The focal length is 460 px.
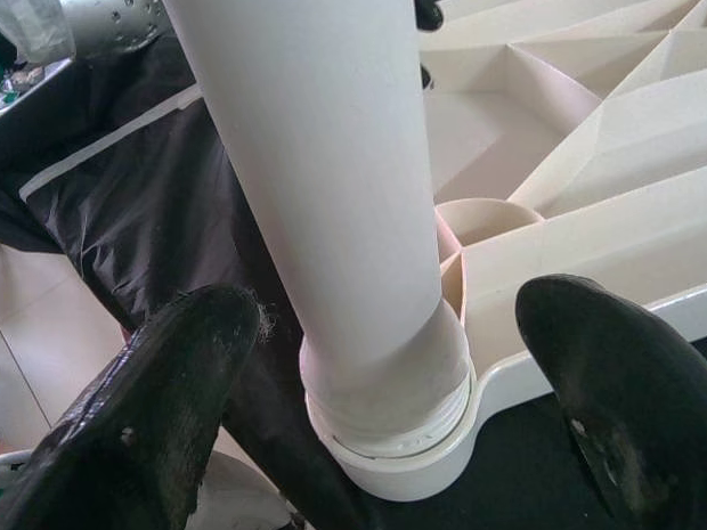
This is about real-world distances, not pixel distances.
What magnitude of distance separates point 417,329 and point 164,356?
0.229 feet

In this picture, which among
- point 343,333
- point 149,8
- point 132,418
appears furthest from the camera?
point 149,8

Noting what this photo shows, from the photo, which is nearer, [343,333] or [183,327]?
[183,327]

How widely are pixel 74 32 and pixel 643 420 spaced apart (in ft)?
1.074

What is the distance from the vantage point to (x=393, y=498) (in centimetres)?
17.7

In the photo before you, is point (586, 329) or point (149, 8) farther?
point (149, 8)

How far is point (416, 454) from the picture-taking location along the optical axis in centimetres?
15.3

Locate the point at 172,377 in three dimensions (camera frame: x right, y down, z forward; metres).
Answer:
(-0.028, 0.017, 0.070)

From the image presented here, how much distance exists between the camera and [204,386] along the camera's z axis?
0.079 m

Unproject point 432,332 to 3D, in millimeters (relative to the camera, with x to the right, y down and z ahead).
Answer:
(22, 18, 128)

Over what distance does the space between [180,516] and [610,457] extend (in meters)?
0.066

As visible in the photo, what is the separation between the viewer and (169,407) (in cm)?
6.9

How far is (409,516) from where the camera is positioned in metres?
0.176

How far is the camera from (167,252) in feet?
1.076

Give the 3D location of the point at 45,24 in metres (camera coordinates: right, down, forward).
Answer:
(-0.173, -0.135, 0.255)

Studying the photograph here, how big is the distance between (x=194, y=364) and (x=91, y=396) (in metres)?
0.016

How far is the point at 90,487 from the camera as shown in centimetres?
5.7

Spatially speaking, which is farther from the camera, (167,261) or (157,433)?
(167,261)

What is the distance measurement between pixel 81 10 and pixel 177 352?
284 millimetres

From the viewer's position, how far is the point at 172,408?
0.228 ft

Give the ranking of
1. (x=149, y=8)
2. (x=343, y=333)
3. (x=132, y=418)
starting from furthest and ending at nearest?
(x=149, y=8) → (x=343, y=333) → (x=132, y=418)

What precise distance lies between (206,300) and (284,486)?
0.159 m

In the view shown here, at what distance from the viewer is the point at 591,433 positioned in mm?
76
